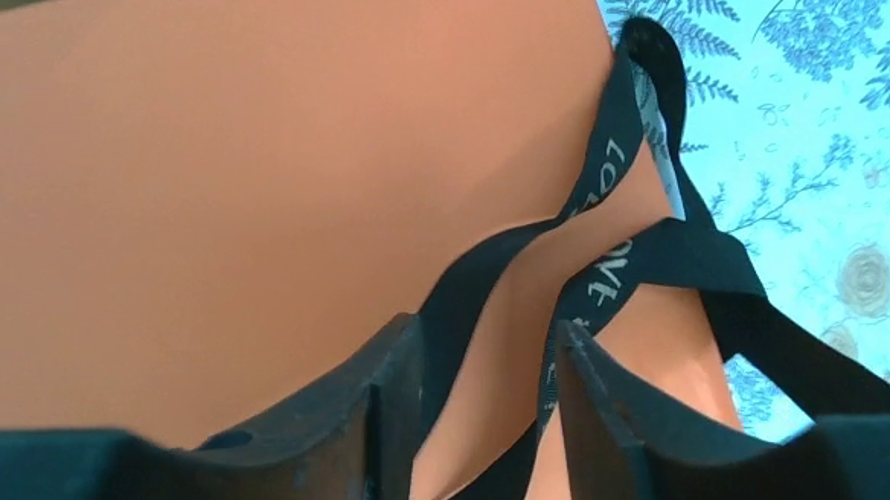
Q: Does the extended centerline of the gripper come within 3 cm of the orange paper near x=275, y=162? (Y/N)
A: N
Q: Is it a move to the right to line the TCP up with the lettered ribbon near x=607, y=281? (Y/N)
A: Y
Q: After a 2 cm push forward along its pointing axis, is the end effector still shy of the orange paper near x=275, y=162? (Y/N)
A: Y
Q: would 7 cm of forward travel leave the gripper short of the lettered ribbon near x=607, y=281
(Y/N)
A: N
